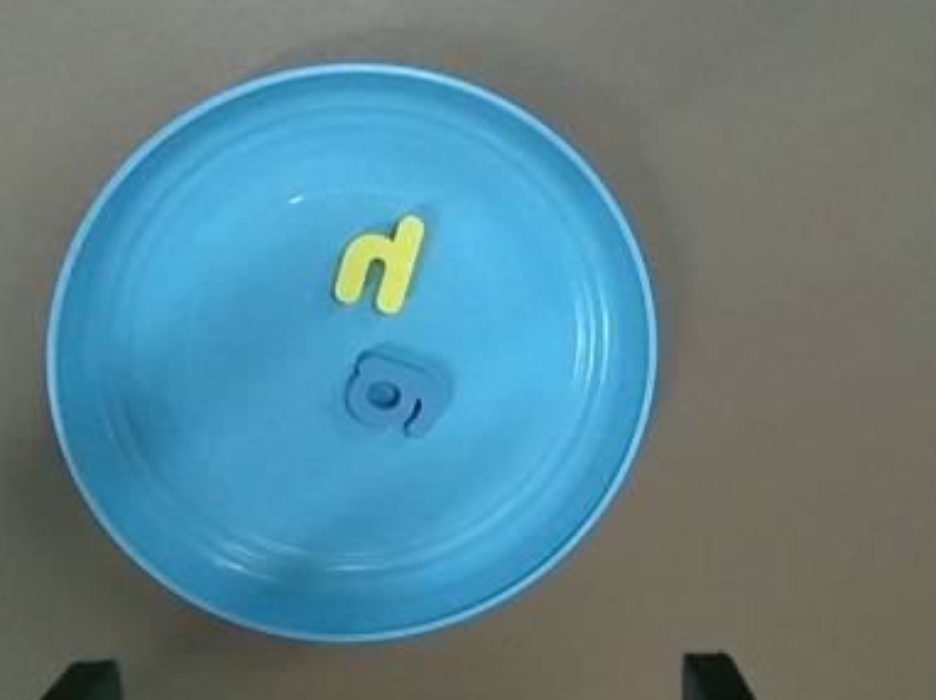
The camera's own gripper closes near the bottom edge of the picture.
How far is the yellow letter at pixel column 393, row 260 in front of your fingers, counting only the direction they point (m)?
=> 0.158m
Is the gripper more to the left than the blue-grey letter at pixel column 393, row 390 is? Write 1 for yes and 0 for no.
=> 0
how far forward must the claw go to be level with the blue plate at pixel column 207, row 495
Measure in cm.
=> 16.6cm
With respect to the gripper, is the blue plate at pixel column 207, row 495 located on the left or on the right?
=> left
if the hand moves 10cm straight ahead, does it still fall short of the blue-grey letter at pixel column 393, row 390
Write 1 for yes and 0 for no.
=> 1
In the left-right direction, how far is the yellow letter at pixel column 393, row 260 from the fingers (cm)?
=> 1.3cm to the left
